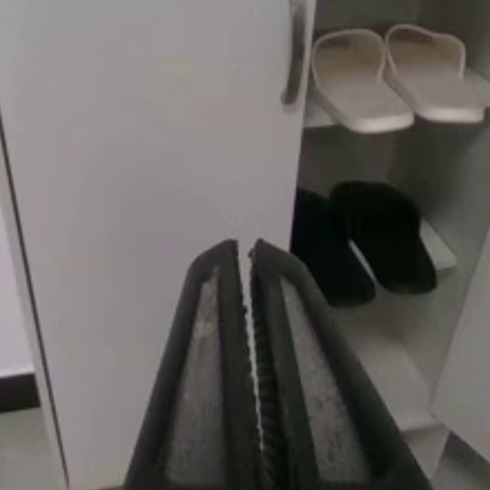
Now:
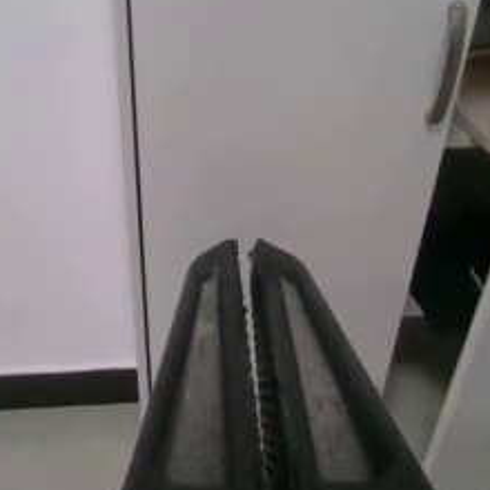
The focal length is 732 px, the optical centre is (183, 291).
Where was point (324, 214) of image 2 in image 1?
[197, 201]
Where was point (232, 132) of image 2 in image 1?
[97, 126]
